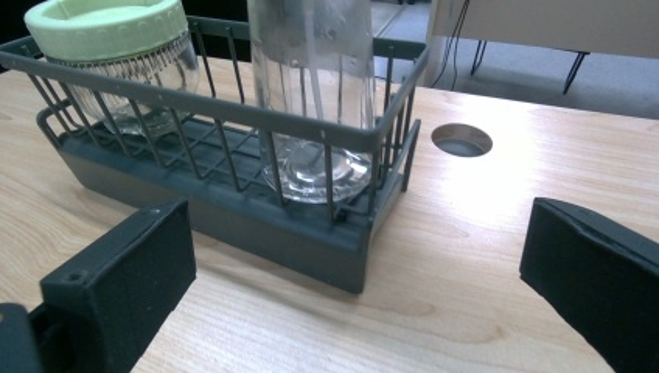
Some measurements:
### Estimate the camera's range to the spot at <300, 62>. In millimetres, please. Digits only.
129

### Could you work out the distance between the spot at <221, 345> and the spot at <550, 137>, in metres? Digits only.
0.291

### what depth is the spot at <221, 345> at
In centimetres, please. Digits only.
16.5

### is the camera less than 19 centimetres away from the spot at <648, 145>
no

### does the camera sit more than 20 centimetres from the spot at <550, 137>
yes

